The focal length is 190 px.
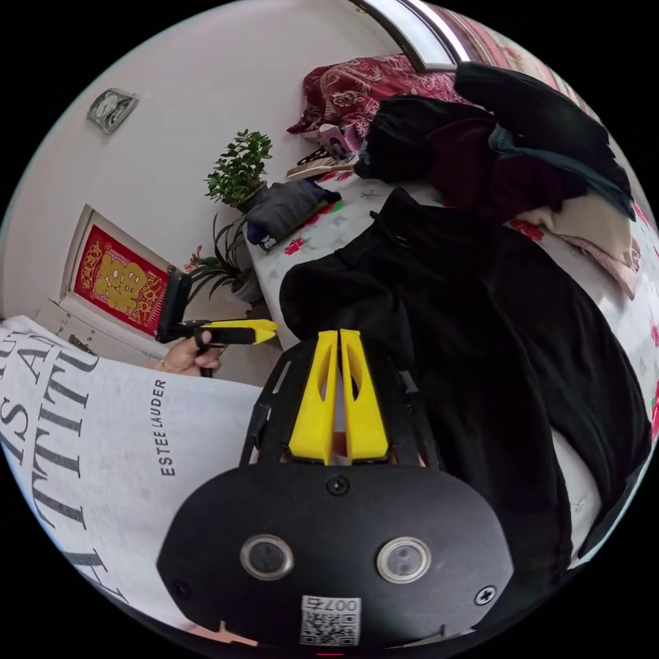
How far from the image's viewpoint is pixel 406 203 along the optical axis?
0.403 meters

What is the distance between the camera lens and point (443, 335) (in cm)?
31.9

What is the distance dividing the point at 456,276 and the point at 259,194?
3.717 ft

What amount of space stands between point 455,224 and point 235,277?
4.825ft

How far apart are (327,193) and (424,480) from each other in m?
0.958

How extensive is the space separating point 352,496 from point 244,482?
0.104ft

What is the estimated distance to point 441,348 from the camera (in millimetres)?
317

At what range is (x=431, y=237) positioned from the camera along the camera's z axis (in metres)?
0.382

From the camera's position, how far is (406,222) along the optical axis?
1.392 feet

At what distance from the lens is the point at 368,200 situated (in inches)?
25.18

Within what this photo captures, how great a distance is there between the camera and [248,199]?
89.6 centimetres

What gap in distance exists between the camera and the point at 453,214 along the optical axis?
14.44 inches

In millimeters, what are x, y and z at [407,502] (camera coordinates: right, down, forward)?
(21, 45, 39)

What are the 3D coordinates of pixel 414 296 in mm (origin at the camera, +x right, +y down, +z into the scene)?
(175, -87, 380)

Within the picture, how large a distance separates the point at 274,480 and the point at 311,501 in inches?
0.48

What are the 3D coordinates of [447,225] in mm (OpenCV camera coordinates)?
(275, -266, 366)

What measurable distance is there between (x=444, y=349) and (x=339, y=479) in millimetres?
334

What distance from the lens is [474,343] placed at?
28.5 centimetres
